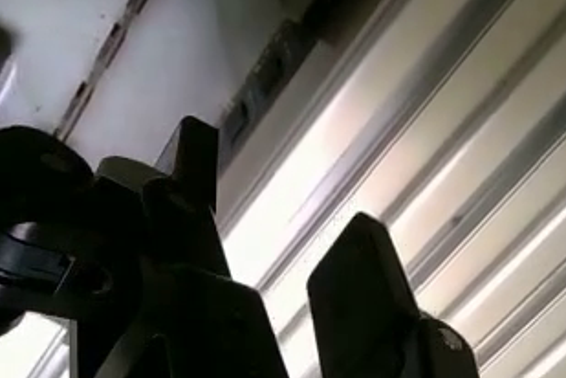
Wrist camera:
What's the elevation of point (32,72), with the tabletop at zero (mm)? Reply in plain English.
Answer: Point (32,72) is 0 mm above the tabletop.
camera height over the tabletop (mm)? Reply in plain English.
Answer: The lens's height over the tabletop is 180 mm.
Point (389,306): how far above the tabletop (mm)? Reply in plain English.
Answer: Measured up from the tabletop, point (389,306) is at 81 mm.
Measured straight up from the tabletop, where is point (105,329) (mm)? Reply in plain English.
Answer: Relative to the tabletop, the height of point (105,329) is 99 mm.
